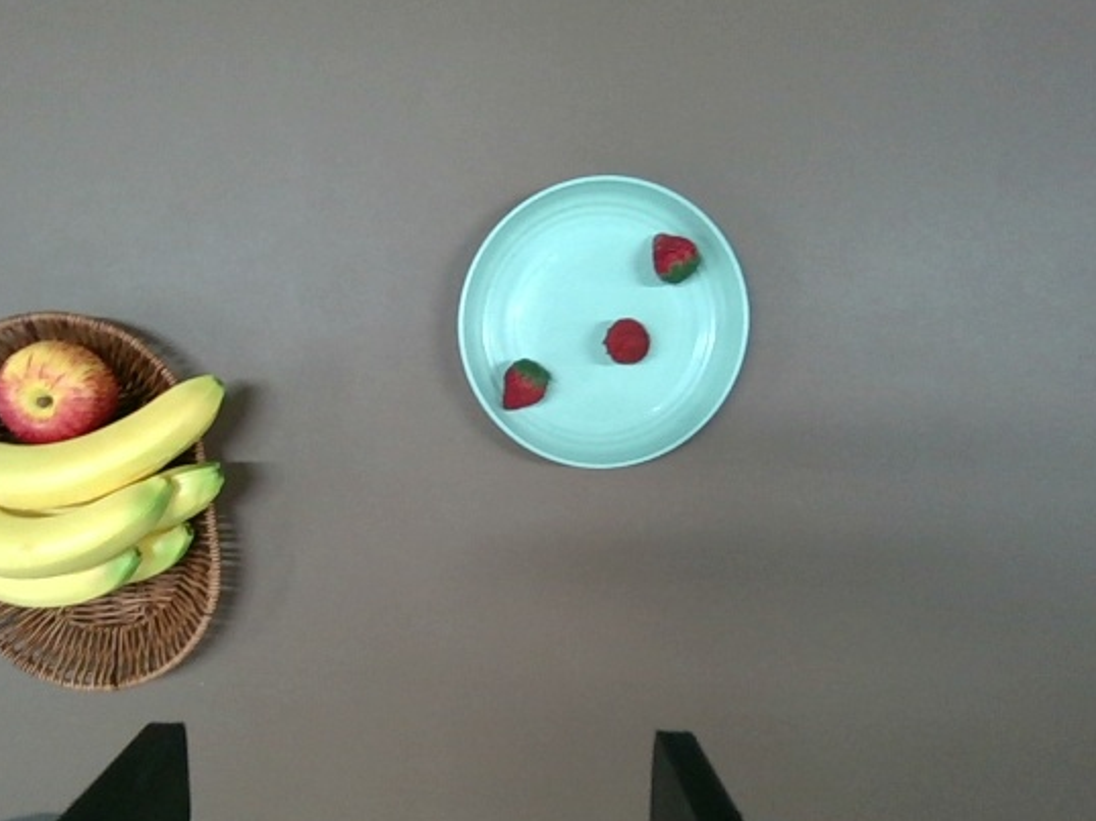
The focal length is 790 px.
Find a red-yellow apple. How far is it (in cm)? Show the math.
Position in the image: (53, 390)
Opposite edges: (42, 340), (67, 439)
Apparent size = sqrt((67 - 42)^2 + (439 - 340)^2) = 102 px
Actual size ≈ 6.6 cm
Depth = focal length * actual size / apparent size = 790 * 6.6 / 102 = 51.1 cm
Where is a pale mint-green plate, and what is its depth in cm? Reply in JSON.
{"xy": [563, 288], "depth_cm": 55.7}
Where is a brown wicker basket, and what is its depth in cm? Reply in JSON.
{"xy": [100, 640], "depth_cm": 60.5}
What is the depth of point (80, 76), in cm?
54.9
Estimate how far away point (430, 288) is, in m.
0.57
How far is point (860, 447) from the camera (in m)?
0.57
